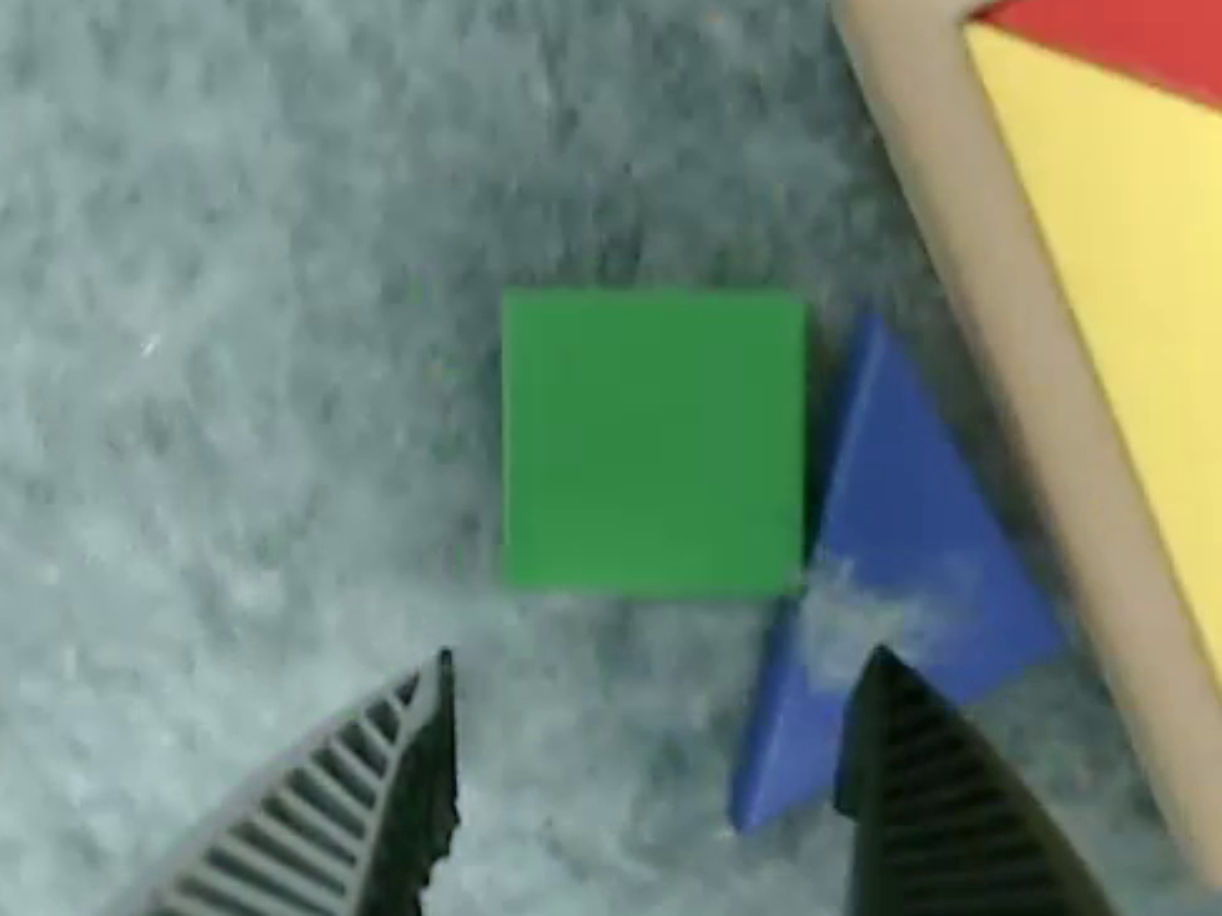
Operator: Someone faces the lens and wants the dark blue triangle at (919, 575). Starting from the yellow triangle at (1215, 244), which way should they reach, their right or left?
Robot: right
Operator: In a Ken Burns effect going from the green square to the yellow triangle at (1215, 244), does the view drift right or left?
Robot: right
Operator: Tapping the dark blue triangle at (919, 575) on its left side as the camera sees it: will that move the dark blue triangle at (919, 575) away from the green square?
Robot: yes
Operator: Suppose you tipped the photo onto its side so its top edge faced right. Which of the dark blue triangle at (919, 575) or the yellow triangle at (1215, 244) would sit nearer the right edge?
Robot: the yellow triangle
